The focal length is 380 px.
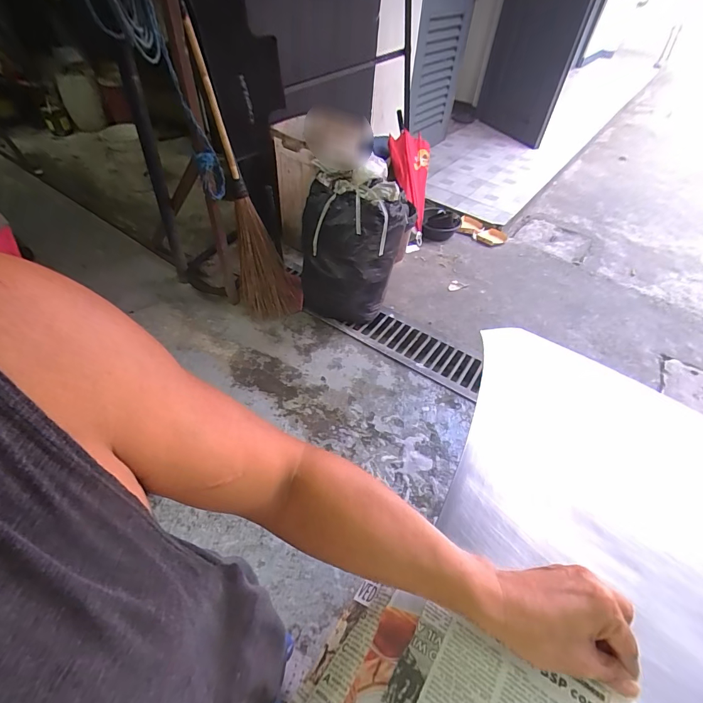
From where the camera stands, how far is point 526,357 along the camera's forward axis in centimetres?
63.3

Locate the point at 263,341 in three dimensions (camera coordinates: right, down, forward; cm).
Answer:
(-42.7, -5.0, 183.6)

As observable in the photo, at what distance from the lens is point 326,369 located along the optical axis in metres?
1.759

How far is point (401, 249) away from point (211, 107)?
1.179 metres

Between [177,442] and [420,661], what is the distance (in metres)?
0.290

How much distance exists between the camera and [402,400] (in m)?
1.653

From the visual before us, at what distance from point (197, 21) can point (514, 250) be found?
2137mm

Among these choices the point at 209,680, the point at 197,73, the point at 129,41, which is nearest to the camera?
the point at 209,680

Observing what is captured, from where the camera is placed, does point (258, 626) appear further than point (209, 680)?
Yes

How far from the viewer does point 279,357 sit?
1.773 meters

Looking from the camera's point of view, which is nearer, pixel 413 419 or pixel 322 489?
pixel 322 489

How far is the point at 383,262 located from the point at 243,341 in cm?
77.3

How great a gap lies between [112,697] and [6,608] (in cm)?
7.3

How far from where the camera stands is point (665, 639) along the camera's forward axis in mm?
343

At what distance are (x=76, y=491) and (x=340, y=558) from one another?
0.737 ft

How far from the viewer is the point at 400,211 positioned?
168.7cm

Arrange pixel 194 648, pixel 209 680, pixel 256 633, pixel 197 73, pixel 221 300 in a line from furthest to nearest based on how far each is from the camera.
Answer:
pixel 221 300, pixel 197 73, pixel 256 633, pixel 209 680, pixel 194 648

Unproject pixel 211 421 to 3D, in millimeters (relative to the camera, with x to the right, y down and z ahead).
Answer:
(-94, 47, 255)

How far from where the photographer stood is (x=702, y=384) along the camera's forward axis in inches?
72.39

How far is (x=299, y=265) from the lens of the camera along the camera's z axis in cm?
221.7

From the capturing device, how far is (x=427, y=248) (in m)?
2.478

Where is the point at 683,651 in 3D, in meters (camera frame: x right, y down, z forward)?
(0.295, 0.267, 0.337)

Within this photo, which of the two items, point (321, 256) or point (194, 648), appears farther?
point (321, 256)
